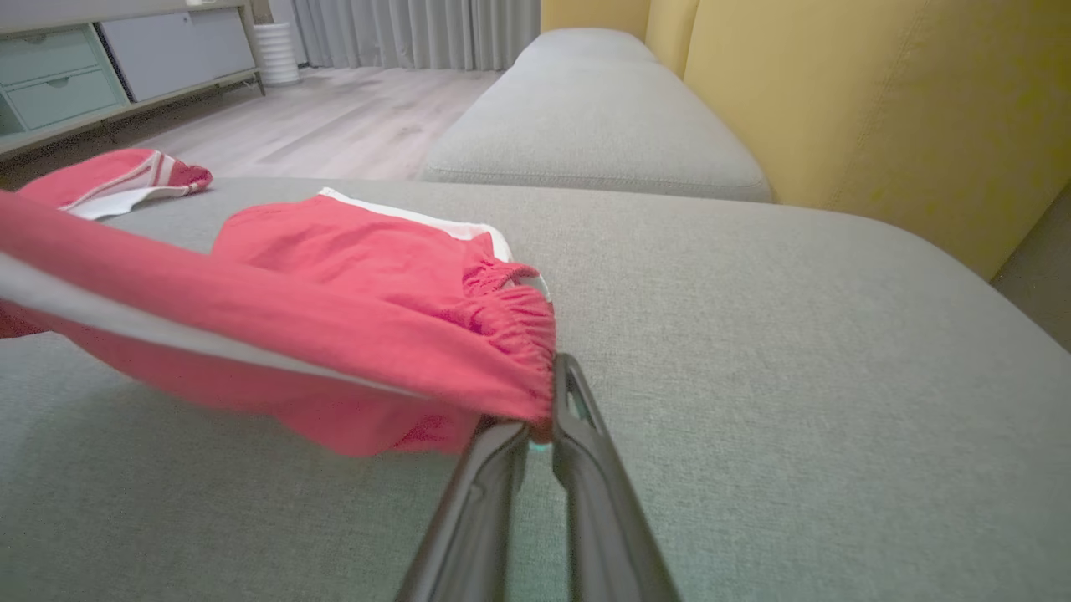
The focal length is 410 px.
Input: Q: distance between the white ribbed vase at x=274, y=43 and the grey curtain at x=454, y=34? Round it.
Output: 131cm
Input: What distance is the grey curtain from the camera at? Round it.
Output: 322cm
